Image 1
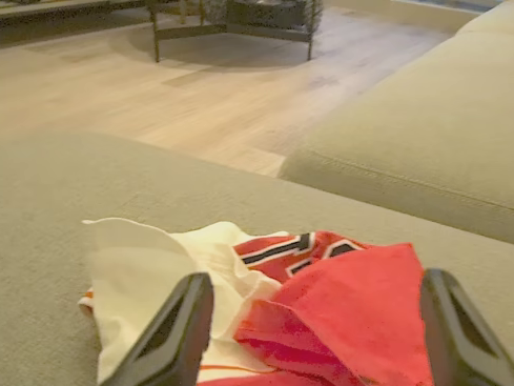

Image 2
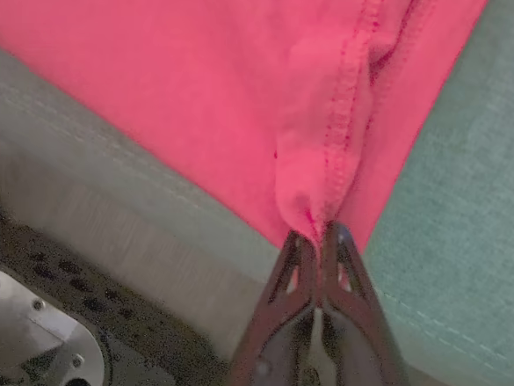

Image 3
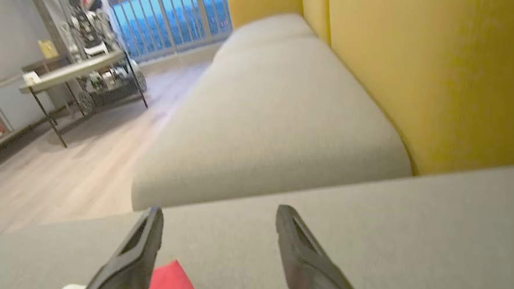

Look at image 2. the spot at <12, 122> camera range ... 230 mm
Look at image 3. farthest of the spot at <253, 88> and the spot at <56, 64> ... the spot at <56, 64>
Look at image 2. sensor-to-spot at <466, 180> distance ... 150 mm
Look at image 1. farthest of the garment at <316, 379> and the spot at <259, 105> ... the spot at <259, 105>
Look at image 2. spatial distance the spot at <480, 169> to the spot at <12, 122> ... 218 mm
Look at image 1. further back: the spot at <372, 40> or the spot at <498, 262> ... the spot at <372, 40>
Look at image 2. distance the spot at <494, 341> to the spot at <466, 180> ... 61 mm
